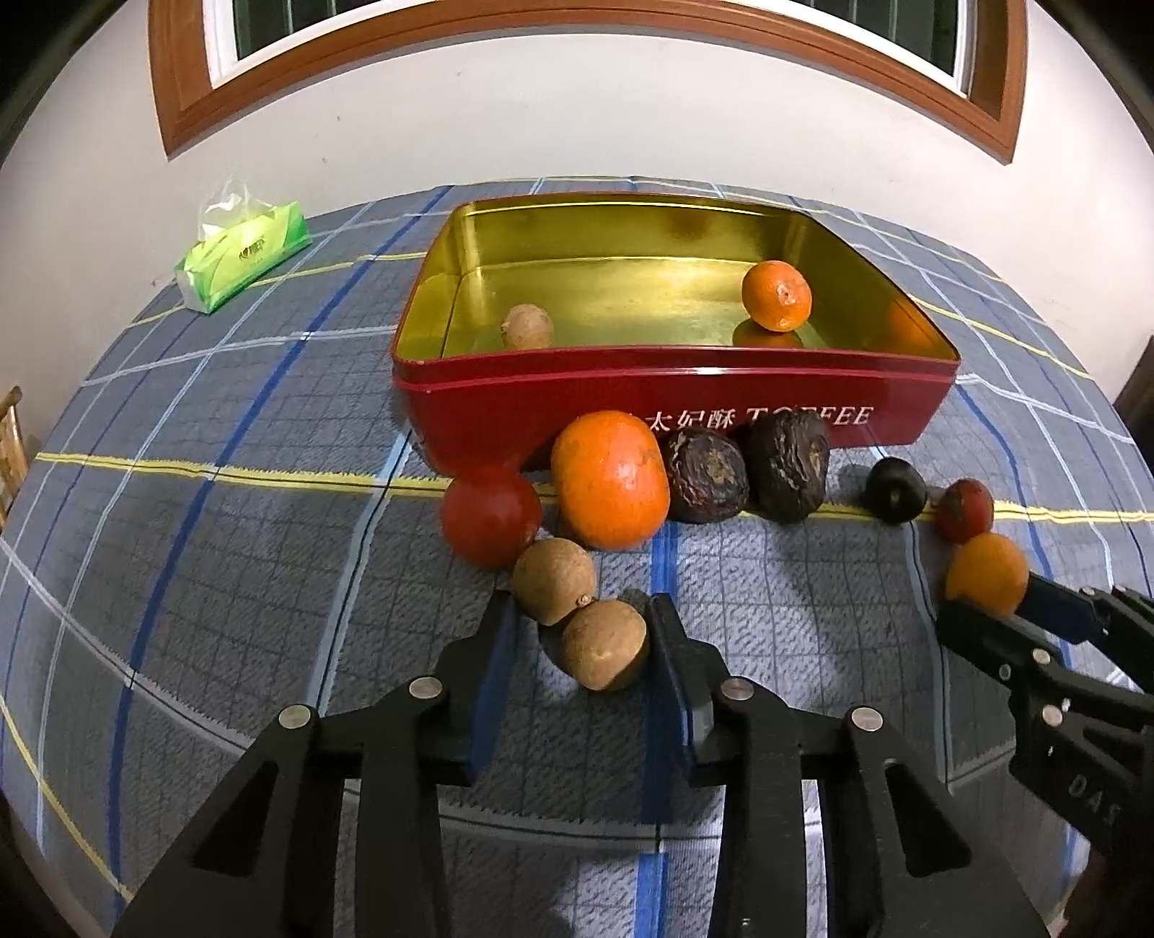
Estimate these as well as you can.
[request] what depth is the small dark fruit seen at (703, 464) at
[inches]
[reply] 5.3 inches, roughly.
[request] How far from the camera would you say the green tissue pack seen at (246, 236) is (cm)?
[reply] The green tissue pack seen at (246, 236) sits about 27.3 centimetres away.
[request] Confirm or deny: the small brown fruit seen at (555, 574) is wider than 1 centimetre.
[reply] yes
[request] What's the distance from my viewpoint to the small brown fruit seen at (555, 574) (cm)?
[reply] About 11.2 centimetres from the camera.
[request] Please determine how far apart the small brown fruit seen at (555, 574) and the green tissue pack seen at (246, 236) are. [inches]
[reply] 16.9 inches or so.
